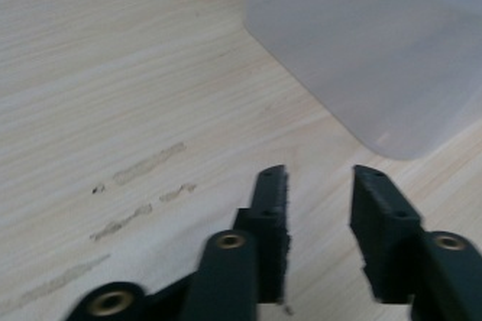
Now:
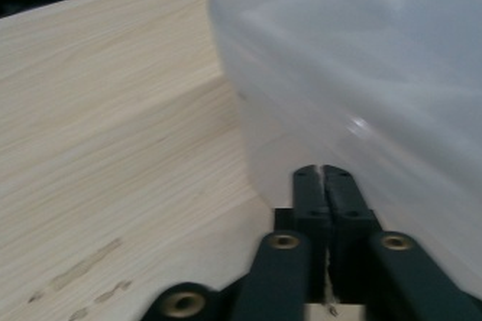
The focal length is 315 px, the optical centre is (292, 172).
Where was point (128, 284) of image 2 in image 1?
[193, 186]
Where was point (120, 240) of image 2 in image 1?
[184, 145]
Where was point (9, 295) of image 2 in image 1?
[72, 184]
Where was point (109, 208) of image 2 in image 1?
[171, 114]
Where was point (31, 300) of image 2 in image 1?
[94, 190]
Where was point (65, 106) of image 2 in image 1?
[121, 13]
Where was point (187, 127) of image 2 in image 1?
[250, 45]
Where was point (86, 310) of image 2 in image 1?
[151, 206]
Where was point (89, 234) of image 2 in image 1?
[151, 136]
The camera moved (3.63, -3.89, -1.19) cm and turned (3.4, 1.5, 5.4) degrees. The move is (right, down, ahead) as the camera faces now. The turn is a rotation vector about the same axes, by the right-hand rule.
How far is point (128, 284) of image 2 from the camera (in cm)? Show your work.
Match in image 1: (193, 186)
Lens distortion: small
With the camera's turn undone = (193, 186) rotated by (-3.4, -1.5, -5.4) degrees = (186, 215)
Shift in y = 215 - 284 = -69 px
Pixels from centre = 215 - 172 = 43 px
Depth = (focal length * move down - pixels from centre * move ahead) / shift = (315 * (-3.89) - 43 * (-1.19)) / (-69) = (-1225.35 - (-51.17)) / (-69) = -1174.18 / (-69) = 17.0 cm
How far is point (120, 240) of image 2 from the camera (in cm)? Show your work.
Match in image 1: (184, 145)
Lens distortion: small
With the camera's turn undone = (184, 145) rotated by (-3.4, -1.5, -5.4) degrees = (174, 174)
Shift in y = 174 - 240 = -66 px
Pixels from centre = 174 - 172 = 2 px
Depth = (focal length * move down - pixels from centre * move ahead) / shift = (315 * (-3.89) - 2 * (-1.19)) / (-66) = (-1225.35 - (-2.38)) / (-66) = -1222.97 / (-66) = 18.5 cm
